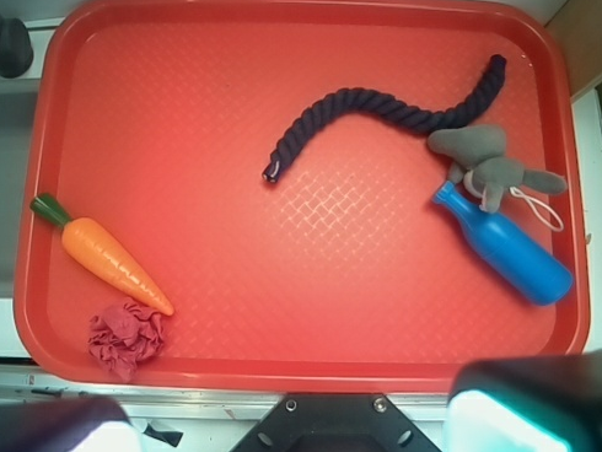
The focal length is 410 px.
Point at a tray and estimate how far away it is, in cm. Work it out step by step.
Location: (296, 364)
Edge pixels: (25, 188), (580, 195)
Apparent size = sqrt((580 - 25)**2 + (195 - 188)**2) = 555 px
Actual size ~ 41.0 cm
Distance = focal length * actual size / apparent size = 410 * 41.0 / 555 = 30.3 cm
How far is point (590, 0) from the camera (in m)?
0.276
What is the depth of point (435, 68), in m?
0.319
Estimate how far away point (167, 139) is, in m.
0.304
